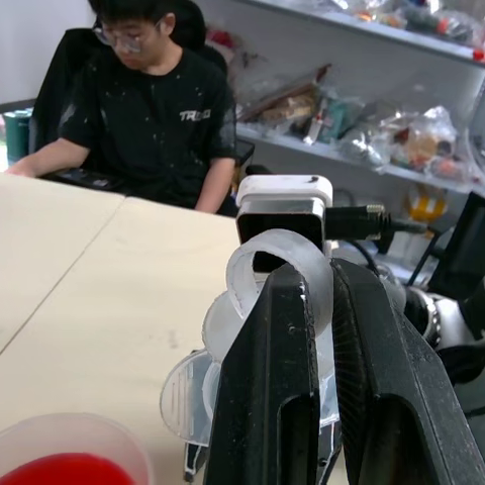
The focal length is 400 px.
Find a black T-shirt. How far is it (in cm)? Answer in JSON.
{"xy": [157, 130], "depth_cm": 105.0}
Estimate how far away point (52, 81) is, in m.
1.094
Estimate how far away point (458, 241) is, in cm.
121.6
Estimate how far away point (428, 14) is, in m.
1.330
